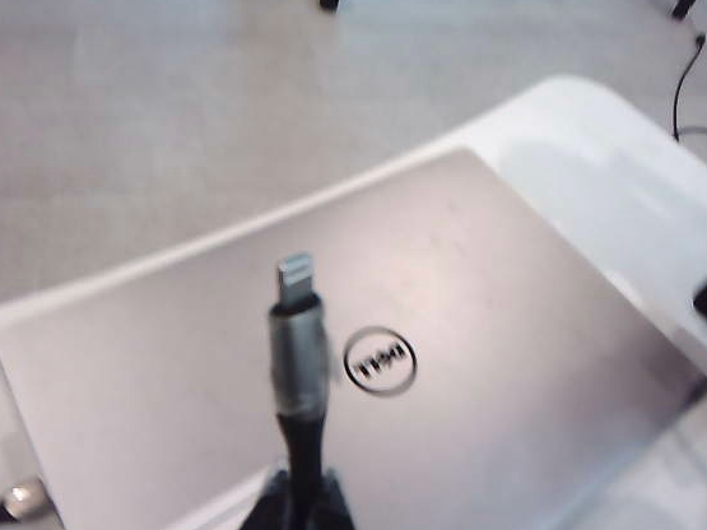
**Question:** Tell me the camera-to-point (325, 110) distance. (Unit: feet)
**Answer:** 4.9 ft or so.

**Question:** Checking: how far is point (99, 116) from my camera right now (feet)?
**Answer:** I'd estimate 4.5 ft.

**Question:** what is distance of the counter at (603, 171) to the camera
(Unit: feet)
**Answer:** Its depth is about 1.5 ft.

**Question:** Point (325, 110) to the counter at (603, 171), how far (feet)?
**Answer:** Straight line: 3.6 ft.

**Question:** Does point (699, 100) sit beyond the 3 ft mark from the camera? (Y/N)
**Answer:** Y

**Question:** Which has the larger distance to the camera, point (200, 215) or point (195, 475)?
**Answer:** Point (200, 215) is further away.

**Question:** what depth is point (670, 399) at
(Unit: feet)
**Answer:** I'd say 1.1 ft.

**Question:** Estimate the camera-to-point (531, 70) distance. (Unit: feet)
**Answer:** It's 5.6 ft away.

